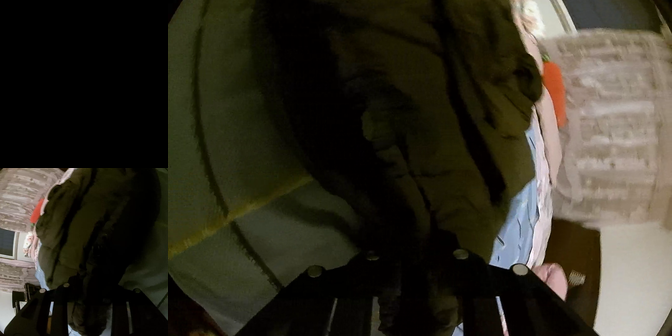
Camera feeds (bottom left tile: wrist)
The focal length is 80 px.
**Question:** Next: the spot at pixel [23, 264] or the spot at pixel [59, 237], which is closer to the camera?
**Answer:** the spot at pixel [59, 237]

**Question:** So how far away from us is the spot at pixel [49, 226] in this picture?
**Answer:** 9.4 inches

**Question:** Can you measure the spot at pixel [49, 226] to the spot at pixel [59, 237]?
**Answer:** 2.5 inches

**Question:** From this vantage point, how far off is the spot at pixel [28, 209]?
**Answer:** 40.5 inches

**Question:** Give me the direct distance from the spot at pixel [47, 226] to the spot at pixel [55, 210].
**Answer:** 2.4 inches

